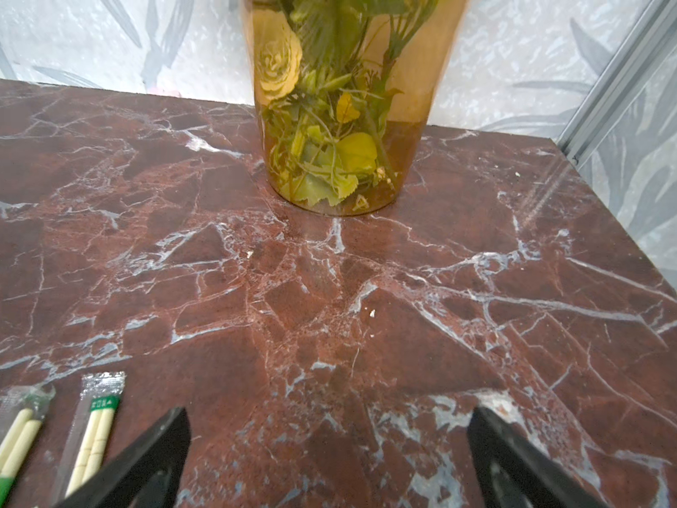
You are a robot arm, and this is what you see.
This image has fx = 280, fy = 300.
I need to know: is pixel <408, 160> over 600 millimeters from the camera?
(A) Yes
(B) No
Answer:
(B)
Which one is less deep in the scene, pixel <584, 82> or pixel <204, 306>?
(A) pixel <584, 82>
(B) pixel <204, 306>
Answer:
(B)
I'd like the distance from the camera to pixel <198, 20>.
(A) 354 millimeters
(B) 202 millimeters
Answer:
(A)
How far into the scene is pixel <290, 44>, counting from the camera?
(A) 18 millimeters
(B) 188 millimeters
(C) 86 millimeters
(D) 40 millimeters
Answer:
(B)
What is the depth value of pixel <71, 335>?
(A) 93 millimeters
(B) 169 millimeters
Answer:
(B)
Distance between pixel <290, 44> and pixel <71, 335> please
(A) 222 millimeters
(B) 142 millimeters
(C) 345 millimeters
Answer:
(A)
Depth estimate for pixel <6, 48>, please.
(A) 655 millimeters
(B) 381 millimeters
Answer:
(B)
